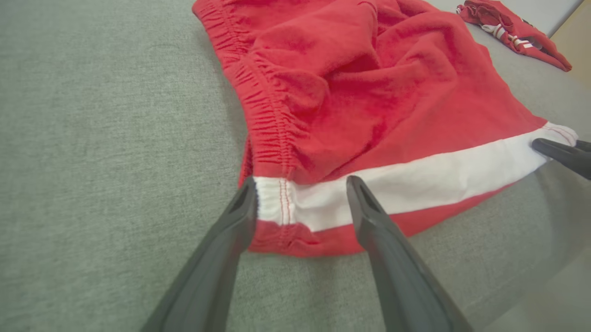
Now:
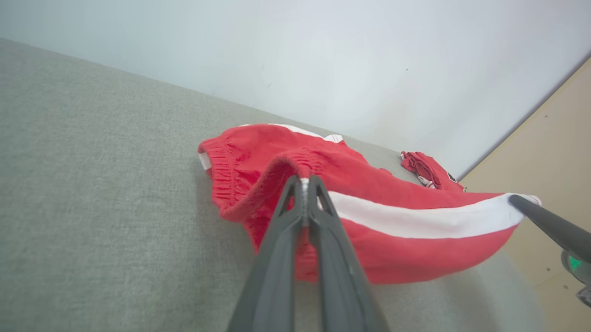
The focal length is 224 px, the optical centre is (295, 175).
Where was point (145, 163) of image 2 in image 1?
[151, 23]
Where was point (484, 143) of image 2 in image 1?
out of view
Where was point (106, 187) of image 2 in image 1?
[118, 43]
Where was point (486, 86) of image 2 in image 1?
out of view
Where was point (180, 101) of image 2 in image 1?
out of view
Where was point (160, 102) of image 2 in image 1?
out of view
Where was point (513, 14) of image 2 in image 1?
out of view
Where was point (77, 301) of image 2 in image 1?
[110, 120]
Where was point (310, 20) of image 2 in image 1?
out of view
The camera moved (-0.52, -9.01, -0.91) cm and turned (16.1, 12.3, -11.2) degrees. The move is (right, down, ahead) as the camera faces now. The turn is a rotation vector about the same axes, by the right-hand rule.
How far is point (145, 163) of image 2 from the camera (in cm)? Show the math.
Same point in image 1: (151, 23)
Lens distortion: too large to triangulate
Depth by eye ≈ 19.1 cm
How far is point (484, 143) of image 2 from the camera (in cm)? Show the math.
Same point in image 1: out of view, so can't triangulate
Depth by eye ≈ 110.5 cm
